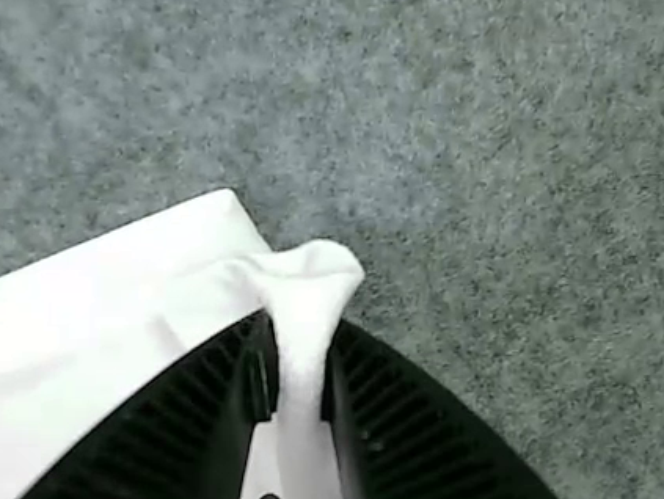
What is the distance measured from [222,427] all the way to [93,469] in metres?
0.019

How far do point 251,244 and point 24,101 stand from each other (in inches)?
2.37

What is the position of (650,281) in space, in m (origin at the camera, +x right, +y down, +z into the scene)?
(0.083, 0.008, 0.188)

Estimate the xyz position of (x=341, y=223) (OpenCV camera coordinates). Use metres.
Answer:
(0.002, -0.006, 0.174)

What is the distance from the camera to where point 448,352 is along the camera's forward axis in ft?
0.601

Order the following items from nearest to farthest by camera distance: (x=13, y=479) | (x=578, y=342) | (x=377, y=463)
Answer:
(x=377, y=463) → (x=13, y=479) → (x=578, y=342)

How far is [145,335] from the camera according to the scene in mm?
151

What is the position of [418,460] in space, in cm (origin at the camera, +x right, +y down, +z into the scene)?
(1.1, 2.7, 9.3)

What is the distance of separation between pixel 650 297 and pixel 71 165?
0.488ft

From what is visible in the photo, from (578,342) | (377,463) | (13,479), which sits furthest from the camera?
(578,342)

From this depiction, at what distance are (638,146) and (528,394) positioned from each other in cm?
6.9

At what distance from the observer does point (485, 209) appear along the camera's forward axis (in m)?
0.179

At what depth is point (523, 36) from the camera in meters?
0.174

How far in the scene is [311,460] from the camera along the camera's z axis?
137mm

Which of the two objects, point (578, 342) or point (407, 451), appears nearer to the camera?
point (407, 451)

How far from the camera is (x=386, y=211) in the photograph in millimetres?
175

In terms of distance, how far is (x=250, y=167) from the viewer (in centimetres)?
16.9

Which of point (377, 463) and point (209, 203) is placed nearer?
point (377, 463)

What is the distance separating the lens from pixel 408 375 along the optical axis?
4.46 inches

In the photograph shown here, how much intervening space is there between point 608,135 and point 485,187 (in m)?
0.034

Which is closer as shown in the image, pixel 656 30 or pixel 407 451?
pixel 407 451

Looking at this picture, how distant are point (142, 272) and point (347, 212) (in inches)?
2.00

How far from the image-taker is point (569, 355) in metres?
0.188
